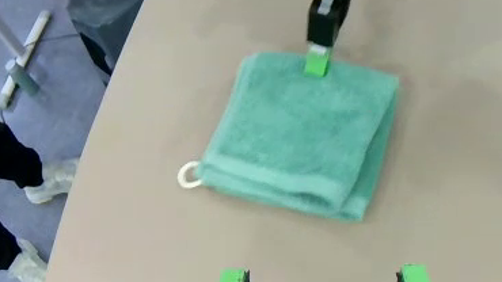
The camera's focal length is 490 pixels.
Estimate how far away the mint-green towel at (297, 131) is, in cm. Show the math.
Physical size ≈ 17.3 cm
Edge pixels: (226, 114), (384, 152)
Apparent size = √((384 - 226)² + (152 - 114)²) = 163 px
Depth = focal length · physical size / apparent size = 490 · 17.3 / 163 = 52.0 cm
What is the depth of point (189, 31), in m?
0.618
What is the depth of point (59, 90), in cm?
176.2
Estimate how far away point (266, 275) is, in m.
0.465
